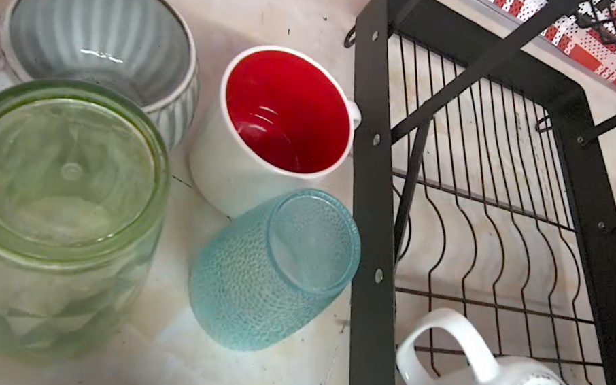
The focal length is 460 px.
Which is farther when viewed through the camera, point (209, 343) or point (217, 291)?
point (209, 343)

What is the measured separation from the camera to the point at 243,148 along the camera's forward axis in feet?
0.814

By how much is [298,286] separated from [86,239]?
0.322 feet

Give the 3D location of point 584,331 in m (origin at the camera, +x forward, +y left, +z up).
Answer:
(0.416, -0.266, -0.125)

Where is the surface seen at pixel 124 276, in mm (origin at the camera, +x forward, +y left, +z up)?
(174, 64, -28)

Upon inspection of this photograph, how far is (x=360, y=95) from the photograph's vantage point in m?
0.369

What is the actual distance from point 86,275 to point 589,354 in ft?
1.434

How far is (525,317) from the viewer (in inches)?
15.21

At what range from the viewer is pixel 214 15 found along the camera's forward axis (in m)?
0.374

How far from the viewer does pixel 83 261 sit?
149 mm

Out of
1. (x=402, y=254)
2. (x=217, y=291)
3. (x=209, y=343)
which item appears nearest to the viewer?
(x=217, y=291)

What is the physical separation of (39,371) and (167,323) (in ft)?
0.203

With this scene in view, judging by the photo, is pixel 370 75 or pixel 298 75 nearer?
pixel 298 75

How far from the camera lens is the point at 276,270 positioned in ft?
0.718

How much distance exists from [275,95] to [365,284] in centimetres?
13.2

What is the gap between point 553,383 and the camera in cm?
24.6

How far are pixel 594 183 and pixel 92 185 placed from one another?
475 millimetres

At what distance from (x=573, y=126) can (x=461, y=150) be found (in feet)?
0.544

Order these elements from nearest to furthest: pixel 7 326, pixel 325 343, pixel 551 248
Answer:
pixel 7 326, pixel 325 343, pixel 551 248

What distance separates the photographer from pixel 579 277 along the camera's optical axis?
436mm

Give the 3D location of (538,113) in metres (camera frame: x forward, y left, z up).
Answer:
(0.520, -0.280, 0.089)

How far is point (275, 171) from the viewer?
0.826 feet

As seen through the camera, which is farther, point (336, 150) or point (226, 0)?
point (226, 0)
